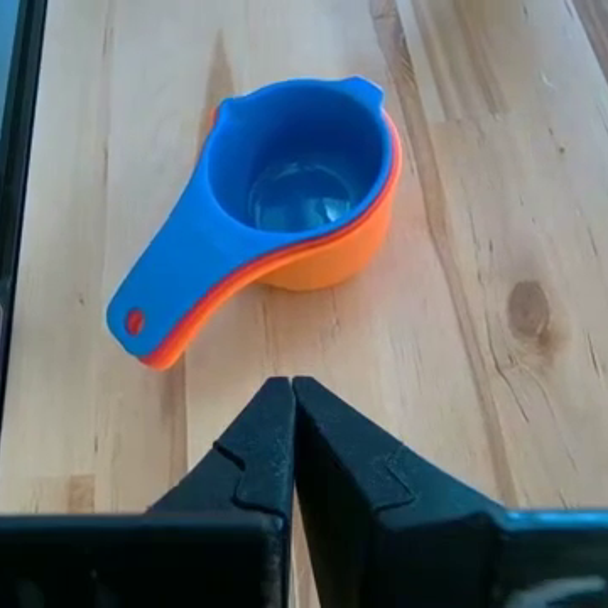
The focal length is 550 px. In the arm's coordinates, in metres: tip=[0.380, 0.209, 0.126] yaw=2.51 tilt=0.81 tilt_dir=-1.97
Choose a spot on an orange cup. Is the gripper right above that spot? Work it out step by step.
Orange cup: at (301, 188)
Where the gripper would land: (350, 481)
Gap right in the picture ≈ -0.011 m
Gap up in the picture ≈ 0.130 m
Picture right, in the arm's axes = (cos(yaw), sin(yaw)) = (cos(2.51), sin(2.51)) = (-0.807, 0.590)
Picture up, in the arm's axes = (-sin(yaw), cos(yaw)) = (-0.590, -0.807)
Move = gap right · picture right + gap up · picture up = -0.011 · (-0.807, 0.590) + 0.130 · (-0.590, -0.807) = (-0.068, -0.111) m
Target = tip + move = (0.380, 0.209) + (-0.068, -0.111) = (0.312, 0.098) m
Distance to move = √((-0.068)² + (-0.111)²) = 0.130 m
Lined up (within 0.02 m)? 0.130 ≥ 0.02, so no
